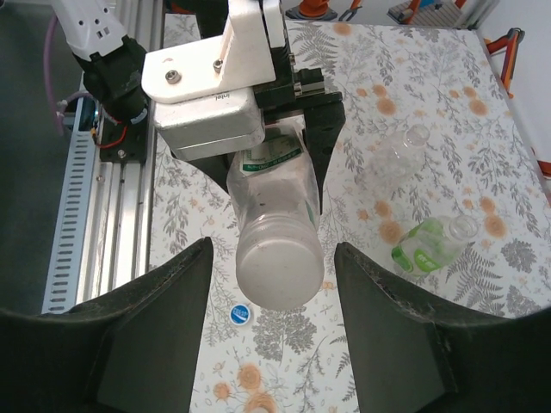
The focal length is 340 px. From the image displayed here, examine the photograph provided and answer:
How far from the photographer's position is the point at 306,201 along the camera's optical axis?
19.1 cm

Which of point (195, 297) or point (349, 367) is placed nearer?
point (195, 297)

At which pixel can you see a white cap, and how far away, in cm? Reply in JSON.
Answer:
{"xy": [277, 274], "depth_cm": 14.6}

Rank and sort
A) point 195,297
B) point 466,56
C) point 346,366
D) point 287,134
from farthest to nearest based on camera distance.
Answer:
point 466,56
point 346,366
point 287,134
point 195,297

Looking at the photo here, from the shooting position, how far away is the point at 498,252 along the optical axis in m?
0.568

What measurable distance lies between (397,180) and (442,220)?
0.441 ft

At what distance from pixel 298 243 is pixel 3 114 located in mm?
637

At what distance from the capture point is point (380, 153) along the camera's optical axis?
1.647 ft

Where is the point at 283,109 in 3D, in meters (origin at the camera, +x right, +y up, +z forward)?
(0.004, 0.052, 0.185)

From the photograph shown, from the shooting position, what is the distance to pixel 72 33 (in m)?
0.410

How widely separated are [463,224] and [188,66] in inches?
14.76

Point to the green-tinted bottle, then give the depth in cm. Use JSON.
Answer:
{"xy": [428, 245], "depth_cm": 43.4}

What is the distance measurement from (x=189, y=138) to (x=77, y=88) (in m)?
0.580

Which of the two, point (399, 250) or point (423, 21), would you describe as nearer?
point (399, 250)

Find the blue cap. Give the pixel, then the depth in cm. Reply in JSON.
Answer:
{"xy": [242, 316], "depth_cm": 46.2}

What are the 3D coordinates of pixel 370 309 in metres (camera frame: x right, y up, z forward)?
(0.026, -0.029, 0.094)

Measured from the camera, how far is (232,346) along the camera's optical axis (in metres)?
0.458

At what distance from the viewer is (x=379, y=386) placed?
0.086 meters

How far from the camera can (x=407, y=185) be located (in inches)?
23.49

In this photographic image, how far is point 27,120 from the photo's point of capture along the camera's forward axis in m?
0.553
